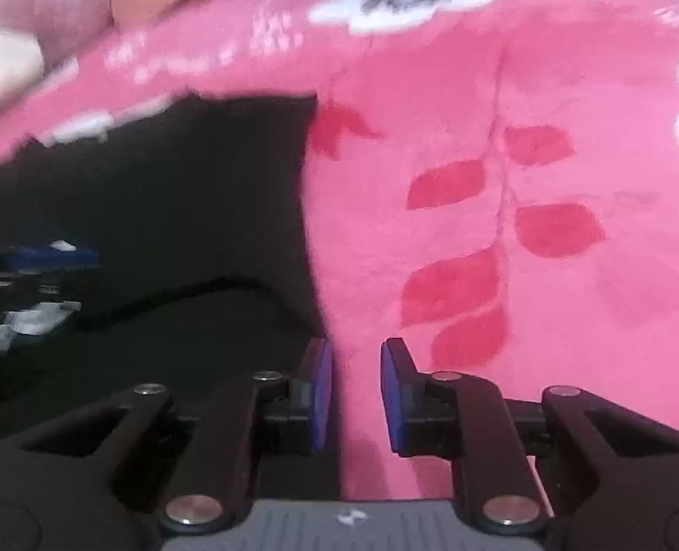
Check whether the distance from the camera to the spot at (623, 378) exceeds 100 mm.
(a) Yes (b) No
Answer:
a
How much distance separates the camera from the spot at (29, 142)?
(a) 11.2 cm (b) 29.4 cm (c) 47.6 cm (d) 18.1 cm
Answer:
c
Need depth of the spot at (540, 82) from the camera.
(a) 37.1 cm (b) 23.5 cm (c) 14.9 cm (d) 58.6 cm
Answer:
a
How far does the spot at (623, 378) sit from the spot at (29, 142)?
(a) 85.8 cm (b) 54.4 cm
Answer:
b
